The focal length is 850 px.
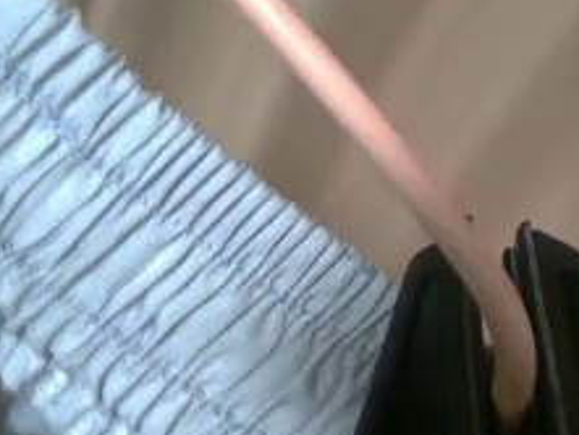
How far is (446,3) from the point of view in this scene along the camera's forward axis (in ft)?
2.183

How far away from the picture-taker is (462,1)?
0.658 meters

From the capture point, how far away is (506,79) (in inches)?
26.99

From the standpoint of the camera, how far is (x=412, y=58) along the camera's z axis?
71.0 cm

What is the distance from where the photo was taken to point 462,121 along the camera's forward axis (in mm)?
730

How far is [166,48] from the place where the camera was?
2.738 ft
